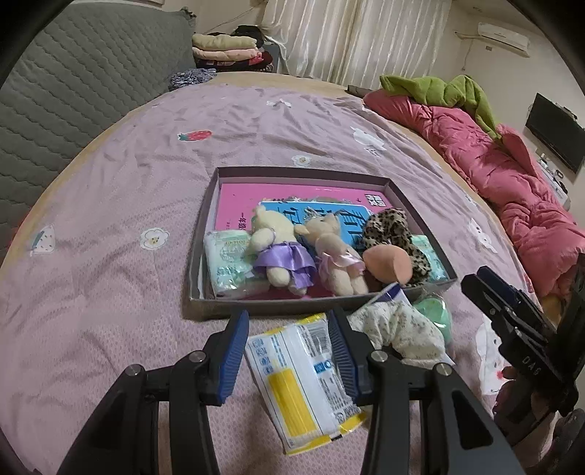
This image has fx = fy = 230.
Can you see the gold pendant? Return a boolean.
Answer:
false
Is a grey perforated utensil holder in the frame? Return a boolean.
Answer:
false
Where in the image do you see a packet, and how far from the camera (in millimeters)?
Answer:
x=305, y=380, 160 mm
